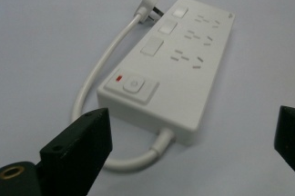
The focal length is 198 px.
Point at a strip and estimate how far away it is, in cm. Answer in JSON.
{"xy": [170, 68], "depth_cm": 18.4}
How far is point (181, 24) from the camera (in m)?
0.234
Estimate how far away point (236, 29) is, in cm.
30.2
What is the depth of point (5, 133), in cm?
14.7
